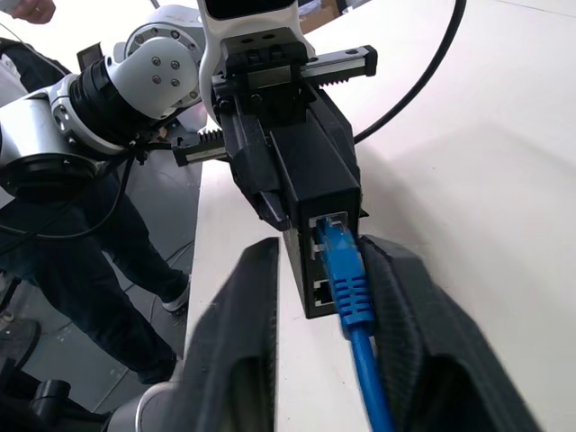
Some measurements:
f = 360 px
What distance separates the point at column 76, row 176 from the camera in cm?
About 26 centimetres
How far is it from the point at column 505, row 275 over to the point at column 45, row 122 in cm?
About 30 centimetres
What's the camera depth reading for the point at column 336, row 111 in cm?
About 14 centimetres
